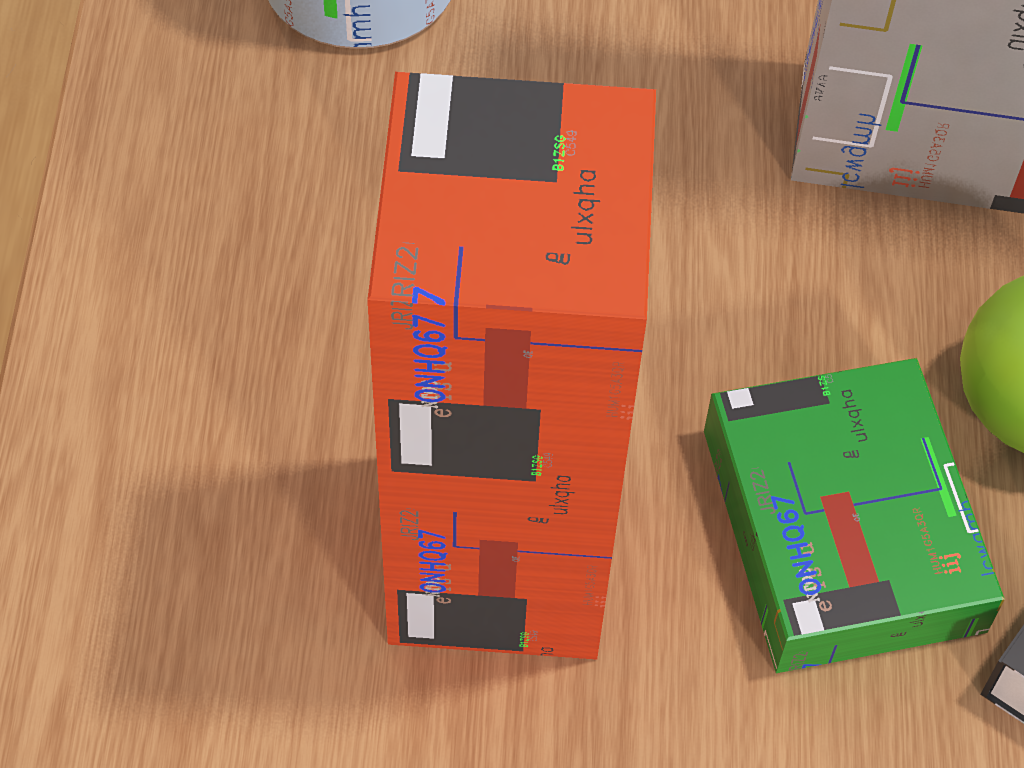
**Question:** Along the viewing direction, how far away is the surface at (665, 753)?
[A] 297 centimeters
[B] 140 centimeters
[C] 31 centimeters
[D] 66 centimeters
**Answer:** D

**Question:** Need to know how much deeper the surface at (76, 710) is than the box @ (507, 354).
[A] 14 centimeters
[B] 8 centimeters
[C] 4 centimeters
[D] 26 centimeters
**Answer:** A

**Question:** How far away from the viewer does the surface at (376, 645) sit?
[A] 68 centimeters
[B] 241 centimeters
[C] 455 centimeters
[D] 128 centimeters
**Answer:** A

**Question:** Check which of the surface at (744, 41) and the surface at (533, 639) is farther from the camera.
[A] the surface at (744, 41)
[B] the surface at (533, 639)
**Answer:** A

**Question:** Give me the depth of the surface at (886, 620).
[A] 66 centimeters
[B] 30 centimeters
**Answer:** A

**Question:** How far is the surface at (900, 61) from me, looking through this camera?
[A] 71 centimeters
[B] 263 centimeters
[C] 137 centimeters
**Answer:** A

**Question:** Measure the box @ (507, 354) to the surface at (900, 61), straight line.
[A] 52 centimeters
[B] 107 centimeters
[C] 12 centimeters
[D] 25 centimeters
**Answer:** D

